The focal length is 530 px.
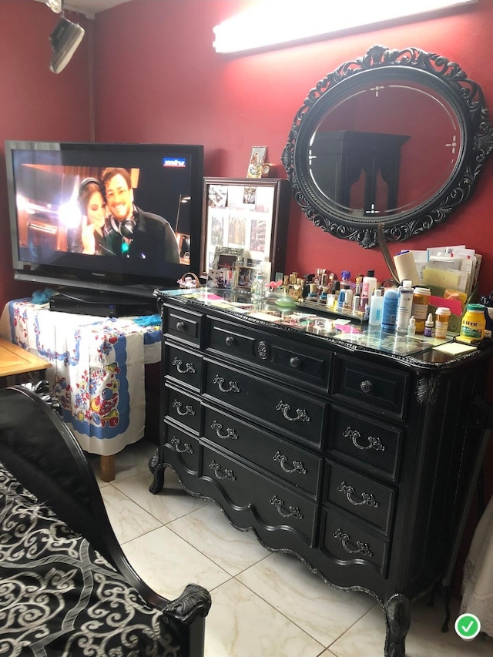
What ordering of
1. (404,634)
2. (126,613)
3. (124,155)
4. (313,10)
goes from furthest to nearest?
1. (124,155)
2. (313,10)
3. (404,634)
4. (126,613)

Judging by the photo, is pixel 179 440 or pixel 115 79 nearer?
pixel 179 440

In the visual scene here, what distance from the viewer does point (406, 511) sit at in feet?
5.27

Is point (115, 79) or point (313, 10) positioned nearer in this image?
point (313, 10)

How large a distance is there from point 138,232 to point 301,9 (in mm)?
1333

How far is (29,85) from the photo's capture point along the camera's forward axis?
3170 mm

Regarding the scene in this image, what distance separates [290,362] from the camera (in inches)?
72.4

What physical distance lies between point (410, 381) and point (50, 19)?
3.05 meters

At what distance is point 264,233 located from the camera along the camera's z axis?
94.3 inches

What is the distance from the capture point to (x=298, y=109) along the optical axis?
2270 mm

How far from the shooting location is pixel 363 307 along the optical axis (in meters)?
1.95

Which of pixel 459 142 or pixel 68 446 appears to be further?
pixel 459 142

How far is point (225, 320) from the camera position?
2062mm

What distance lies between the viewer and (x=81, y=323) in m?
2.71

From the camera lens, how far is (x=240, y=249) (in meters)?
2.49

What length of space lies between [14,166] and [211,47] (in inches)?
52.3

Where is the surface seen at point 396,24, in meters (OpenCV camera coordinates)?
(0.55, -1.11, 1.94)

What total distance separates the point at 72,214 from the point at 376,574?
94.8 inches

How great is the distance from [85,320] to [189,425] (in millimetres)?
891

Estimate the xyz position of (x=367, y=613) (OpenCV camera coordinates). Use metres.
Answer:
(0.43, 1.02, 1.90)

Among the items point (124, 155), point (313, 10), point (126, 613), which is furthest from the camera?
point (124, 155)

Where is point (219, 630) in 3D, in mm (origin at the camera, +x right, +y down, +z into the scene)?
(-91, 1029, 1808)

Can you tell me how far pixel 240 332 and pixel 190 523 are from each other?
3.17 feet
